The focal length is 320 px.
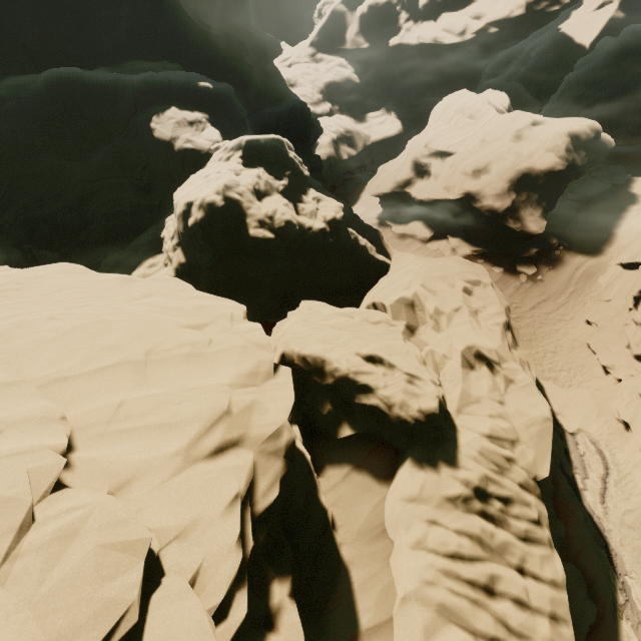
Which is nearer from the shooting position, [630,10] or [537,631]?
[537,631]

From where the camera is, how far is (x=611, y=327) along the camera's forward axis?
671 inches

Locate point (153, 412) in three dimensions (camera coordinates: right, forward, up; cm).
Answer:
(-363, 697, -199)

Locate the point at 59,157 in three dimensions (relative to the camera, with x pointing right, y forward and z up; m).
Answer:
(-15.15, 18.61, 9.45)

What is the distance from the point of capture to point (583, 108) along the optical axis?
35.9 metres

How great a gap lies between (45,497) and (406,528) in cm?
813

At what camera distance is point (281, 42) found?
175 ft

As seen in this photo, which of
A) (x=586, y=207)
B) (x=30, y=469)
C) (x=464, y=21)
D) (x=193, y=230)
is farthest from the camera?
(x=464, y=21)

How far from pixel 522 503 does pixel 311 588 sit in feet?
22.5

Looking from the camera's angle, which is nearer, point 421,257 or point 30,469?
point 30,469

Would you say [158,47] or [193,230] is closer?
[193,230]

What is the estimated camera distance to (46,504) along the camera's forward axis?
16.5 ft

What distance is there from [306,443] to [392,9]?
196ft

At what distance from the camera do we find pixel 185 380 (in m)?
7.80

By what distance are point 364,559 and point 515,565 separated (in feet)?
14.4

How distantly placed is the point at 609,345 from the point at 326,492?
54.1ft

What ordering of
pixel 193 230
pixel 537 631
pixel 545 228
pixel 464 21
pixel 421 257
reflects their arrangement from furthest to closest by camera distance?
pixel 464 21 > pixel 545 228 > pixel 421 257 > pixel 193 230 > pixel 537 631

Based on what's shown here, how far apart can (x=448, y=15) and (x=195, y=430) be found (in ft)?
167

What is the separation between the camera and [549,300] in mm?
20031

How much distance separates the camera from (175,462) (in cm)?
635

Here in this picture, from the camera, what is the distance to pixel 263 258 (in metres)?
15.2

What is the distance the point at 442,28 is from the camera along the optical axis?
3703 centimetres

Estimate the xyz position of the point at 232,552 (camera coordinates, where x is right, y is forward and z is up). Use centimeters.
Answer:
(-154, 564, -408)
